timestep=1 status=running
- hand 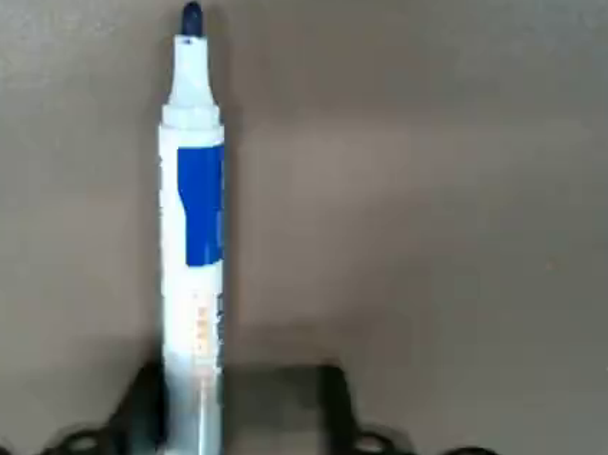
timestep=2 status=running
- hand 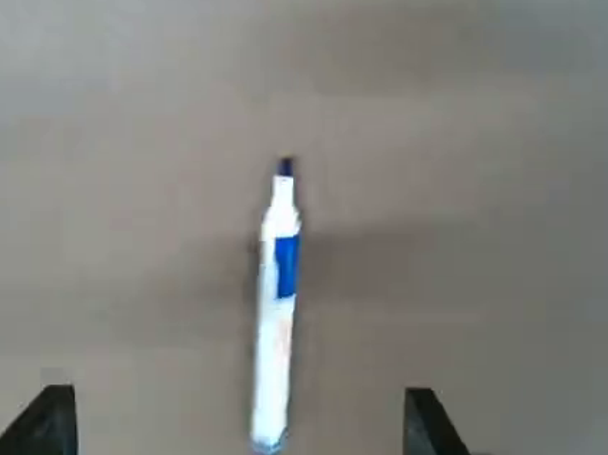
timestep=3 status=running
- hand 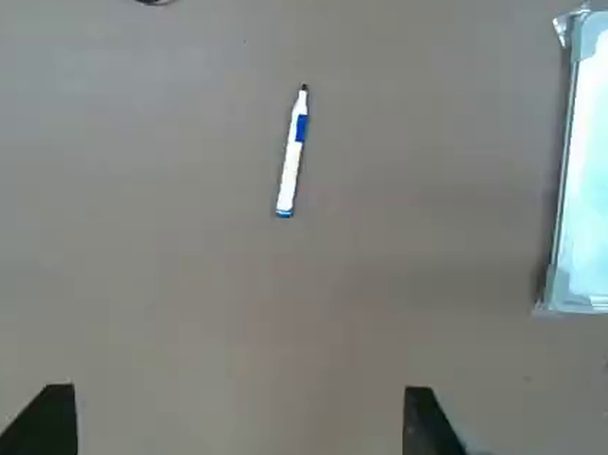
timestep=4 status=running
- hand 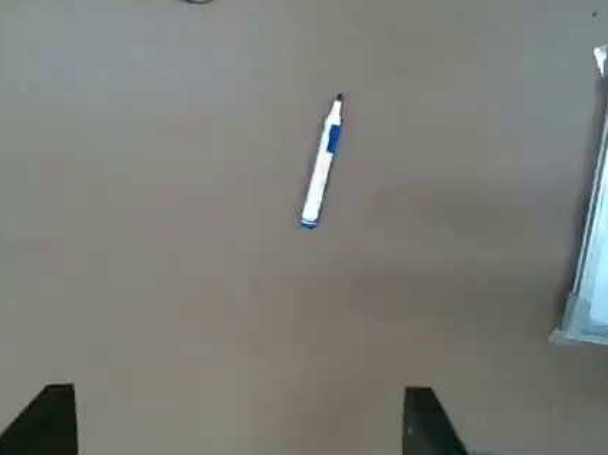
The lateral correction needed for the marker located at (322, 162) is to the right.
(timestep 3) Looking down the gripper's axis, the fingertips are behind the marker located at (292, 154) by 423 mm.
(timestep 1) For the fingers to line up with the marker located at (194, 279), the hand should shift 9 mm left.
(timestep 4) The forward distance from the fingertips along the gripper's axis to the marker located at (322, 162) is 415 mm.
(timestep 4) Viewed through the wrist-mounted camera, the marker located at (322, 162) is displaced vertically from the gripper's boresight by 51 mm up.
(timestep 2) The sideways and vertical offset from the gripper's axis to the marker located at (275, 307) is 8 mm right and 0 mm up.
